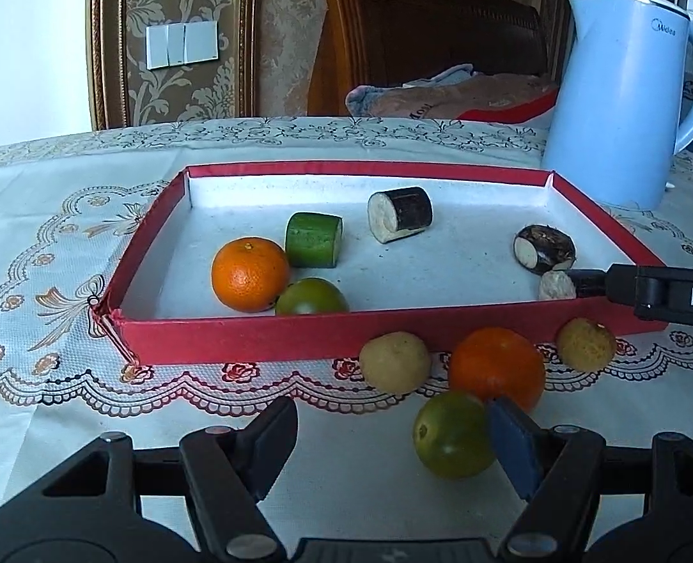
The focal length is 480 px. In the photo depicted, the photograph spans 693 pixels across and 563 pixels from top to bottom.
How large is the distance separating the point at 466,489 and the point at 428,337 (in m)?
0.08

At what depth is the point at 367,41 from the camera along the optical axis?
1.21 metres

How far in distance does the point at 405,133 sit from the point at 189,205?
33.7 cm

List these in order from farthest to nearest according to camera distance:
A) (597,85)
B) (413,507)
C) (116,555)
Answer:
(597,85), (413,507), (116,555)

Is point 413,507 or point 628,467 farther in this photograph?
point 413,507

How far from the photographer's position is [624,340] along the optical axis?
25.0cm

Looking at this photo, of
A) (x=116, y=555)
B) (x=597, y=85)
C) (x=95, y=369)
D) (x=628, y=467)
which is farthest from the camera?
(x=597, y=85)

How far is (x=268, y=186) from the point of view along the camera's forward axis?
37.2cm

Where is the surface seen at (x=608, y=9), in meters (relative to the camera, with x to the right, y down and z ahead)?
(0.254, -0.277, 0.370)

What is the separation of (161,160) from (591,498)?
501mm

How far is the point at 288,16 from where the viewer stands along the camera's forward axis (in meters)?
1.12

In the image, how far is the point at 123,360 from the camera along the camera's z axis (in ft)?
0.74

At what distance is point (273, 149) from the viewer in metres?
0.50

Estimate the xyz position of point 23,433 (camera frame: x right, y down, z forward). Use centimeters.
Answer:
(-14.9, 6.7, 17.4)

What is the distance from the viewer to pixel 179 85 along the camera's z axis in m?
0.92

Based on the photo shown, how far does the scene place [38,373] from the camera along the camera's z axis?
8.14 inches

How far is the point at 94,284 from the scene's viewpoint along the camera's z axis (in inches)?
10.78

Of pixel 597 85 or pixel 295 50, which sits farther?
pixel 295 50

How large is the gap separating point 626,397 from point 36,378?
0.991ft

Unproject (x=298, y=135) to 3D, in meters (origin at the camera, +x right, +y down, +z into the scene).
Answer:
(-0.060, -0.177, 0.566)

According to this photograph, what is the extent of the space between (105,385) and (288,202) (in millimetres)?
215

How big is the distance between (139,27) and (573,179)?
0.83 metres
